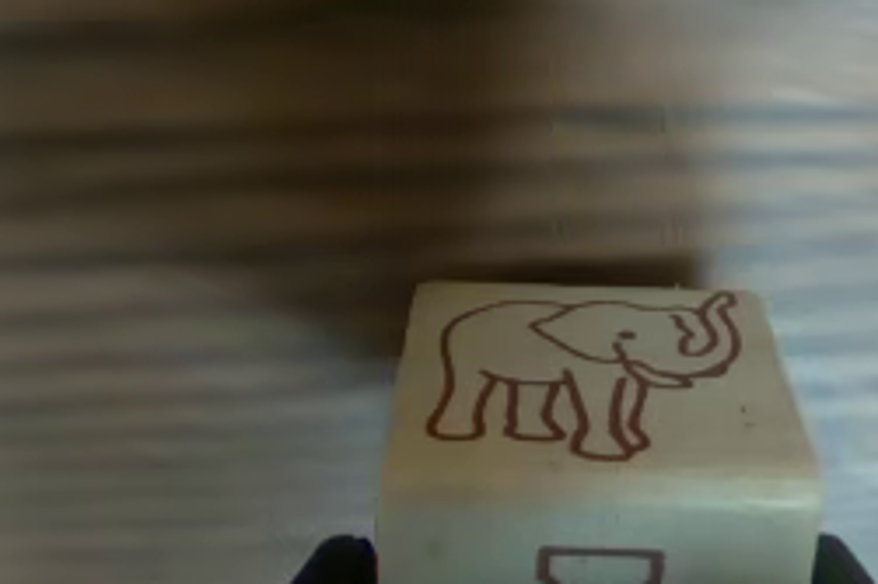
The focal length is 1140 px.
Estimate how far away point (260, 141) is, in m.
0.105
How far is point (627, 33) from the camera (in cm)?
10.3
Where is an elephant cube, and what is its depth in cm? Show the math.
Position in the image: (599, 501)
Edges: (378, 531), (812, 544)
Apparent size = √((812 - 378)² + (544 - 531)²) = 434 px
True size ≈ 3.1 cm
Depth = focal length × true size / apparent size = 1140 × 3.1 / 434 = 8.1 cm
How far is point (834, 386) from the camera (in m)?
0.119
